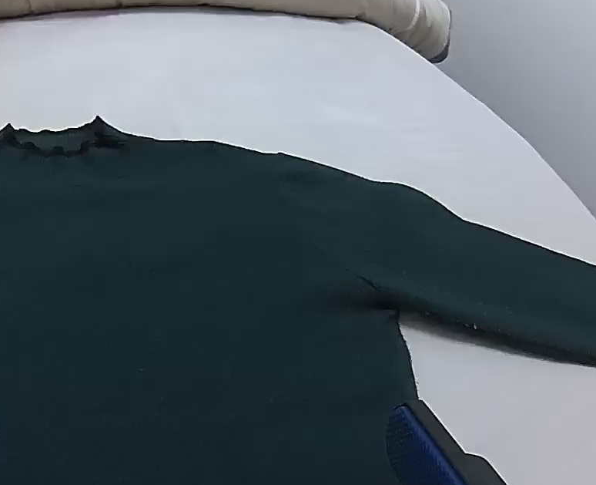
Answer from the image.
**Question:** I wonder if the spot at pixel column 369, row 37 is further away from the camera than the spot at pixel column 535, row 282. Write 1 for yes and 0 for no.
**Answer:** 1

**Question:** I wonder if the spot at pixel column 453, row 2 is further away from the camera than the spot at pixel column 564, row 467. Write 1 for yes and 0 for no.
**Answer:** 1

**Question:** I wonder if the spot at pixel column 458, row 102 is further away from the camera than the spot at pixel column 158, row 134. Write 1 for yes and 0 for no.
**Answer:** 1

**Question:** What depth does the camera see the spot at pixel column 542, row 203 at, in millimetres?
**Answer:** About 605 mm from the camera.

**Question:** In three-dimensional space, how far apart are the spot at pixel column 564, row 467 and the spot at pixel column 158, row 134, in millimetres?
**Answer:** Just about 542 mm.

